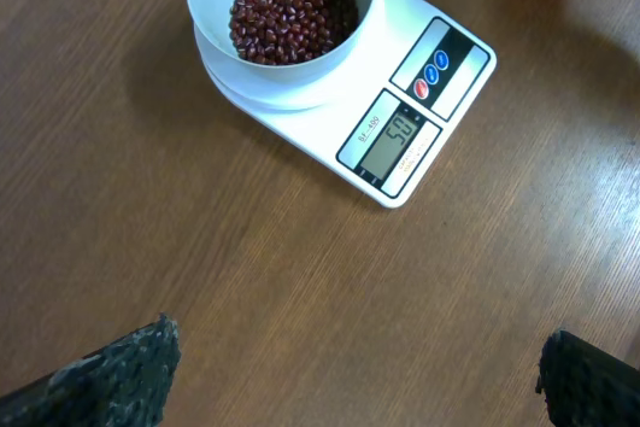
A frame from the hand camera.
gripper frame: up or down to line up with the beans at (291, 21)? Move up.
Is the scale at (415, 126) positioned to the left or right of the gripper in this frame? Looks like right.
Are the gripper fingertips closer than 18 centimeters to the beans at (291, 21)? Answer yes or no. no
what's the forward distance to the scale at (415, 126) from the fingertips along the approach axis 8.9 inches from the fingertips.
